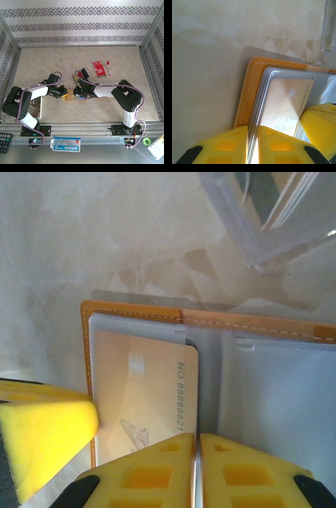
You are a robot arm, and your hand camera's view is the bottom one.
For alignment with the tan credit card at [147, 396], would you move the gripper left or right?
Left.

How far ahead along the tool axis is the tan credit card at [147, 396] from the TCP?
About 1.6 cm.

